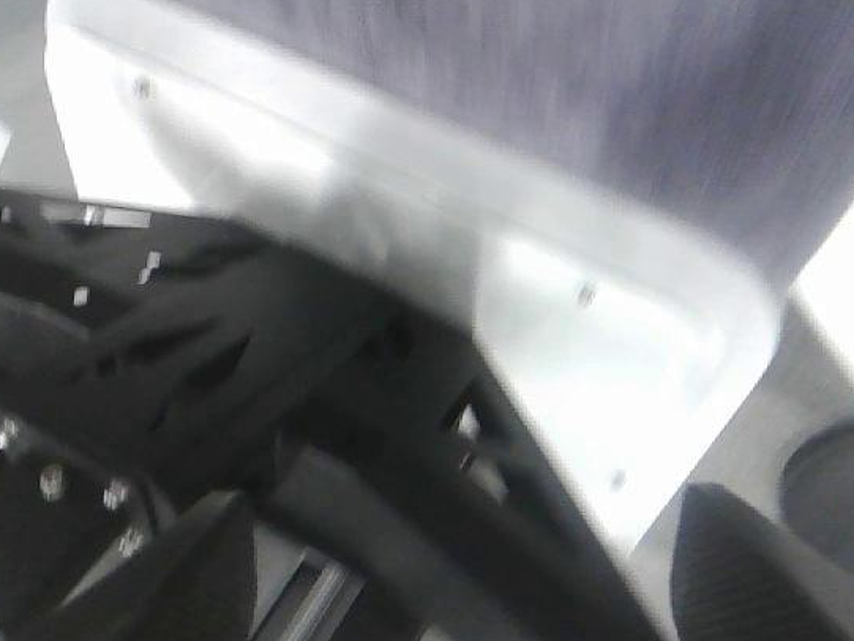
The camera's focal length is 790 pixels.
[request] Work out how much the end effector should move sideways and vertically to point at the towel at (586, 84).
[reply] Right: 25 mm, up: 64 mm
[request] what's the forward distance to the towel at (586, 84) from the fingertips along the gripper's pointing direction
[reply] Approximately 56 mm
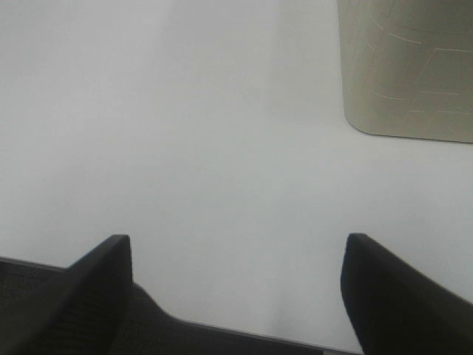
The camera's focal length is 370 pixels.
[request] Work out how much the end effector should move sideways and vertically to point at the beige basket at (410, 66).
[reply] Right: 148 mm, up: 38 mm
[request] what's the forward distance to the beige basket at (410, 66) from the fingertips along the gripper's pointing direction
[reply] Approximately 212 mm
